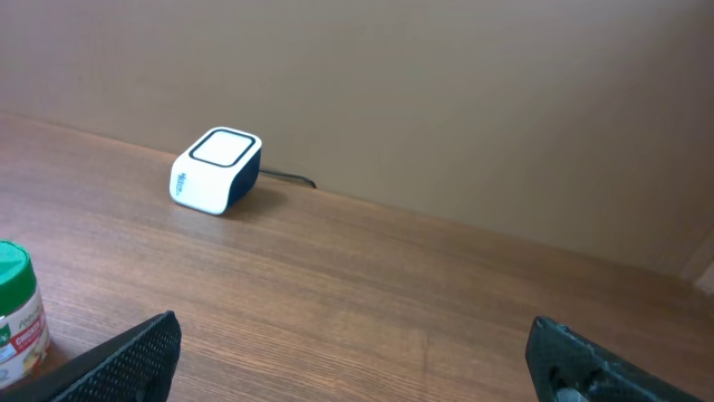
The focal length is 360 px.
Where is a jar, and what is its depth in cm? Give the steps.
Location: (23, 324)
Edges: (24, 250), (24, 375)
Size in pixels = 375 − 250 = 125 px
Actual size ≈ 8.8 cm
Distance from the camera = focal length × actual size / size in pixels = 360 × 8.8 / 125 = 25.3 cm
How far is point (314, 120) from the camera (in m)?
0.605
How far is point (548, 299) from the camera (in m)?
0.482
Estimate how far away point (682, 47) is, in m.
0.488
